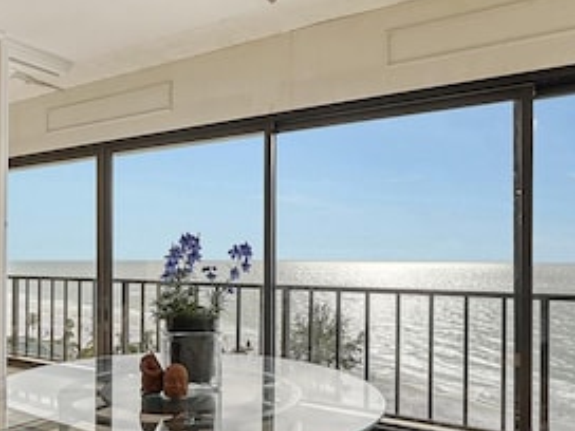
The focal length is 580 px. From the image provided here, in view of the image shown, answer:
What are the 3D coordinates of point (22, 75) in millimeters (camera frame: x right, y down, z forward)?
(-1662, -872, 3557)

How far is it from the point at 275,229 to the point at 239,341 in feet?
2.88

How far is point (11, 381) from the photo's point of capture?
6.53ft

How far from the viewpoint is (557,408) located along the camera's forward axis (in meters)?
2.80

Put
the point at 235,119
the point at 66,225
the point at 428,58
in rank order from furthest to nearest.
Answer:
the point at 66,225
the point at 235,119
the point at 428,58

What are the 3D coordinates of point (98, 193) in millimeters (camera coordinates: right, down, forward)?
(-1306, -148, 3910)

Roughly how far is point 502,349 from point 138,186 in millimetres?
2435

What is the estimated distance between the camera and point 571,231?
9.03 ft

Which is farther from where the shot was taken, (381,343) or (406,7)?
(381,343)

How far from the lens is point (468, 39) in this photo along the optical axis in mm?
2754

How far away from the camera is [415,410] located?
3343mm

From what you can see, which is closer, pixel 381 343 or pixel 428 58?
pixel 428 58

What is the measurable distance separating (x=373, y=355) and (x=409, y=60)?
1.65 metres

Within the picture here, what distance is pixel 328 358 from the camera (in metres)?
3.48

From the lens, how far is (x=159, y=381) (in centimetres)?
173

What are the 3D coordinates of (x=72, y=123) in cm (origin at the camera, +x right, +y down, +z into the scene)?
(-150, -63, 398)

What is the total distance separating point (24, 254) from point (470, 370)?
11.8 feet

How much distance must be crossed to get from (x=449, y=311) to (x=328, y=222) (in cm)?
83

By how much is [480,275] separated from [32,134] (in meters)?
3.20

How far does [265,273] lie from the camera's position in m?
3.30

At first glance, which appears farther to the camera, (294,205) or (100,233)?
(100,233)

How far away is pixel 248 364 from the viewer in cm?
236

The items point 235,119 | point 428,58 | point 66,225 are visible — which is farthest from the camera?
point 66,225
